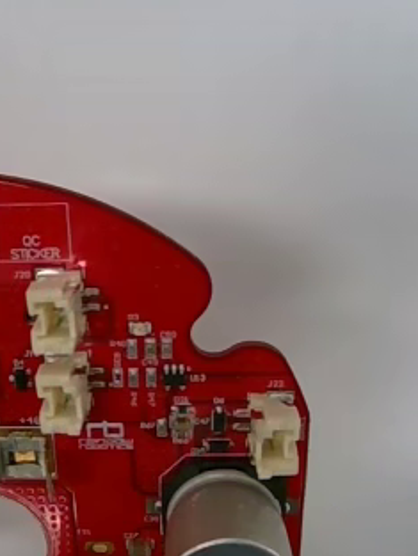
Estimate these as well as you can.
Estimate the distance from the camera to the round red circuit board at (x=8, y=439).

Approx. 3.5 in

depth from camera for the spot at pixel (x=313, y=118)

Approx. 5.1 in

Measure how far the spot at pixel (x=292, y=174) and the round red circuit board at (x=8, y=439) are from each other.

Approx. 2.8 in

